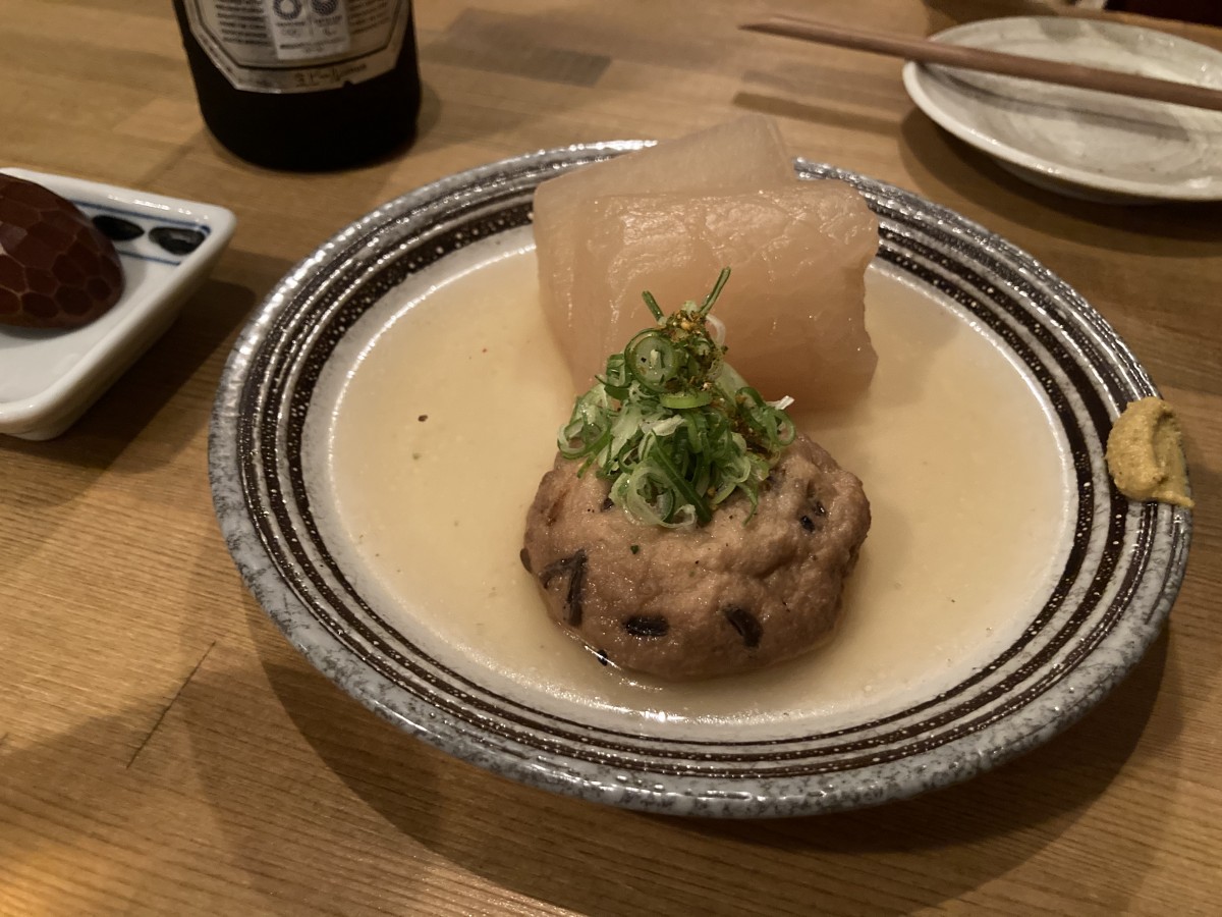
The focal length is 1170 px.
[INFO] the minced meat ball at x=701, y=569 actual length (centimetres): 7.1
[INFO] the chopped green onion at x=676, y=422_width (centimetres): 5.4
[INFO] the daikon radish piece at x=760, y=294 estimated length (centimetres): 7.5
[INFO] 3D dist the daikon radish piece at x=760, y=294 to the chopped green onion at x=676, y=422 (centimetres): 5.6
